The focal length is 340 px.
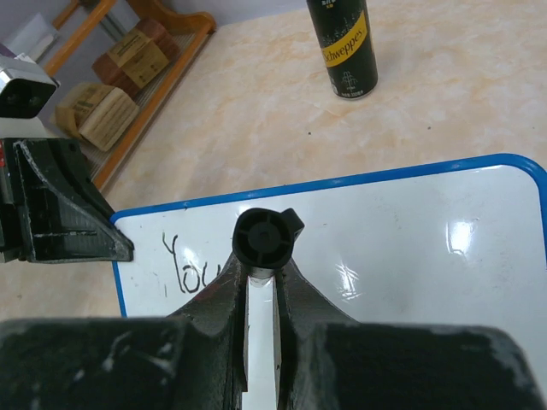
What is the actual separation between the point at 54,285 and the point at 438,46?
0.612 metres

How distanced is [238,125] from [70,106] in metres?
0.317

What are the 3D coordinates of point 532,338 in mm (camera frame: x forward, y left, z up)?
(161, -126, -63)

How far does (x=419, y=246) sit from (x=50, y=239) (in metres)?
0.279

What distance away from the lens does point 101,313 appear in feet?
1.373

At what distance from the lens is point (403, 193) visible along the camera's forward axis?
0.593ft

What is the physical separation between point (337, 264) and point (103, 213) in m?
0.199

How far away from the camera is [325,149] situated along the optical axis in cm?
40.0

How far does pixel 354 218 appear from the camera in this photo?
19.3 centimetres

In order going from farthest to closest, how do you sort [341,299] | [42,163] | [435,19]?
[435,19] → [42,163] → [341,299]

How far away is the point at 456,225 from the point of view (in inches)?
6.74

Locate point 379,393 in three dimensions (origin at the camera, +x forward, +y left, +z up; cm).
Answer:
(3.1, -1.0, -1.7)

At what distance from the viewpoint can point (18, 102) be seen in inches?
10.36

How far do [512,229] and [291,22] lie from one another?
529 mm

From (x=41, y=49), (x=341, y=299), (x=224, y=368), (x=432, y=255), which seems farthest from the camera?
(x=41, y=49)

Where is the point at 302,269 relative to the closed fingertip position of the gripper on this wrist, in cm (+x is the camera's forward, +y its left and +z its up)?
(6.1, -2.2, -1.8)

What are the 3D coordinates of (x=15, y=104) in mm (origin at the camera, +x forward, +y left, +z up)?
(262, 204, 82)

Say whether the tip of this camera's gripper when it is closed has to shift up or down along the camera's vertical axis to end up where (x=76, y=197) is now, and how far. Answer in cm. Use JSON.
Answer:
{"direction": "up", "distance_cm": 2.9}

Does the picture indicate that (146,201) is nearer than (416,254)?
No

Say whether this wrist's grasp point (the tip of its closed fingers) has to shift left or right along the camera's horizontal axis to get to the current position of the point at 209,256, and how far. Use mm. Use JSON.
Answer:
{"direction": "left", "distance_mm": 42}

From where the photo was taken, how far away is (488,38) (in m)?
0.384

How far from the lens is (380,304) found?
0.190 meters

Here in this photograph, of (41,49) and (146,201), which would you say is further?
(41,49)

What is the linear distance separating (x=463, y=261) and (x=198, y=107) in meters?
0.482

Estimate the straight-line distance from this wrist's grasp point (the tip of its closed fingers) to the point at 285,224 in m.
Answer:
0.066

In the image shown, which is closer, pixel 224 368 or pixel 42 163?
pixel 224 368

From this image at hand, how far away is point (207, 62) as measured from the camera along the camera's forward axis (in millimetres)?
615
